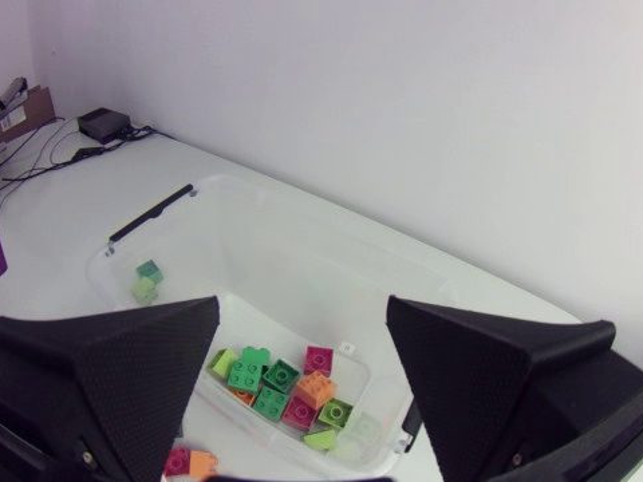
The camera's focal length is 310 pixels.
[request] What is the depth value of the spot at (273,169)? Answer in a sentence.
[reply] It's roughly 65.4 centimeters from the lens.
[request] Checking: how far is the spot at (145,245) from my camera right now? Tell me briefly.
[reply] Somewhere near 26.2 centimeters.
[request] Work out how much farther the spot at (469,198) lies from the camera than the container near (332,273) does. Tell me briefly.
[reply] Looks like 16.8 centimeters.
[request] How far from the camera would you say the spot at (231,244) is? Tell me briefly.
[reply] Estimated at 36.0 centimeters.
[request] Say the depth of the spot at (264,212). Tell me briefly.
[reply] About 31.1 centimeters.
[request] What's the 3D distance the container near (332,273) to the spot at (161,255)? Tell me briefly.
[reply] Close to 17.9 centimeters.
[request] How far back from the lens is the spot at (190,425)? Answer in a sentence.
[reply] Its depth is about 27.5 centimeters.
